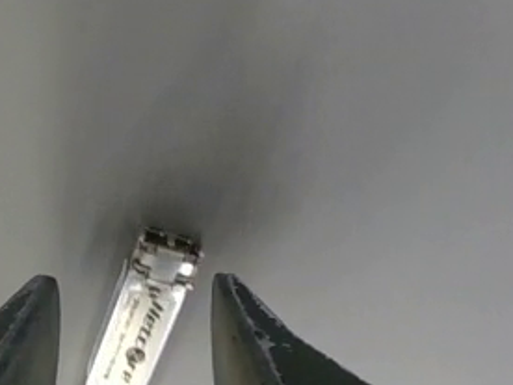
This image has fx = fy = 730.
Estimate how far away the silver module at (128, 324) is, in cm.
16.2
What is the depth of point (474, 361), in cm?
16.8
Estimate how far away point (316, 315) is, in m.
0.163
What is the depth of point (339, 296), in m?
0.160
